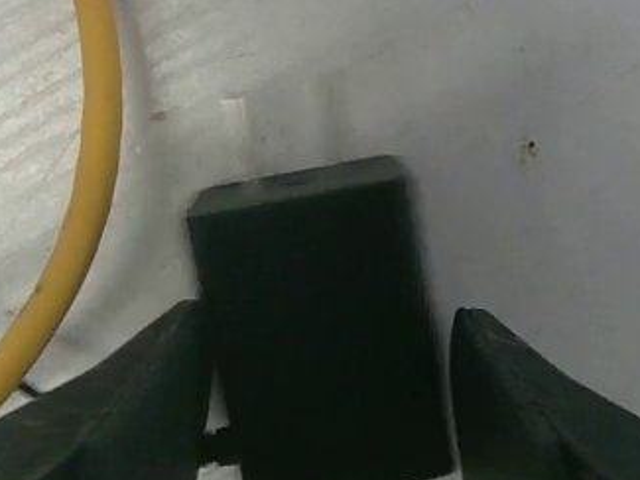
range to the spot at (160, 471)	3.6 in.
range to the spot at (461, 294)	6.0 in.
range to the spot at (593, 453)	3.2 in.
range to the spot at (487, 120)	5.8 in.
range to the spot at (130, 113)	5.7 in.
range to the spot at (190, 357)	4.5 in.
